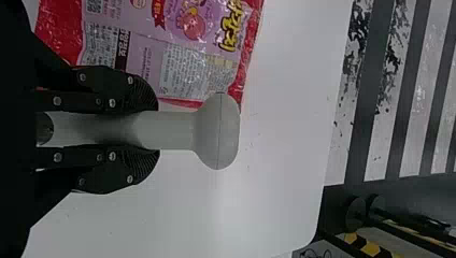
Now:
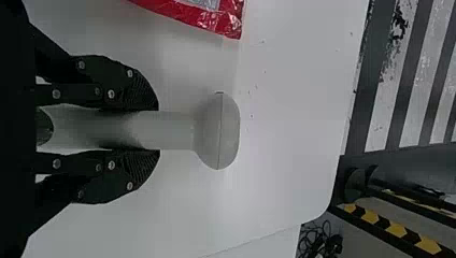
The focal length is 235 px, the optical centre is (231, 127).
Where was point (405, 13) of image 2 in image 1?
[397, 51]
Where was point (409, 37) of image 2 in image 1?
[402, 72]
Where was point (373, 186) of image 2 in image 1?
[374, 216]
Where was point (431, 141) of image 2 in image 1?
[433, 171]
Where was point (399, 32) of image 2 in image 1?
[392, 69]
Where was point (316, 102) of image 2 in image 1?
[301, 152]
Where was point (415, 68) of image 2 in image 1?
[411, 100]
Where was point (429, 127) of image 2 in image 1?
[429, 157]
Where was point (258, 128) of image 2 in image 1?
[254, 174]
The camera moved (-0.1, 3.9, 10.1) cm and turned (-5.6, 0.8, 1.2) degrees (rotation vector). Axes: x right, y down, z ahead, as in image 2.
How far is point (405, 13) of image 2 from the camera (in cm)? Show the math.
Match in image 1: (397, 51)
Lens distortion: small
With the camera's turn undone = (397, 51) rotated by (5.6, -0.8, -1.2) degrees = (396, 22)
Parallax in x = 396 - 405 = -9 px, too small to triangulate
Depth by eye ≈ 197.7 cm
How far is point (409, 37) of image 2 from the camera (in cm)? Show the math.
Match in image 1: (402, 72)
Lens distortion: small
With the camera's turn undone = (402, 72) rotated by (5.6, -0.8, -1.2) degrees = (400, 44)
Parallax in x = 400 - 409 = -9 px, too small to triangulate
Depth by eye ≈ 209.6 cm
